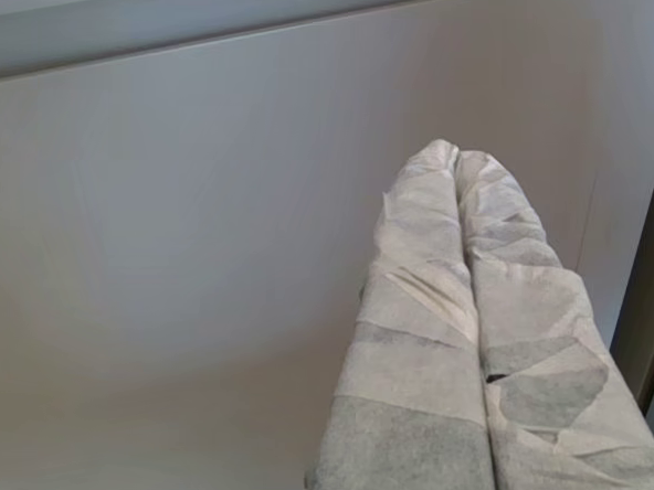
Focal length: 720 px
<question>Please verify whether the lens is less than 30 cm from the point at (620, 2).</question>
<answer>no</answer>
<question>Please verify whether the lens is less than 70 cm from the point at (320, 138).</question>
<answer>yes</answer>
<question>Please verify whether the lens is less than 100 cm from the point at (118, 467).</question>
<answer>yes</answer>
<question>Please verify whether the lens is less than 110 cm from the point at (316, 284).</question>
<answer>yes</answer>
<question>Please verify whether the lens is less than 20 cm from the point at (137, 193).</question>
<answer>no</answer>
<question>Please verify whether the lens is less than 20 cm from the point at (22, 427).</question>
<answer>no</answer>
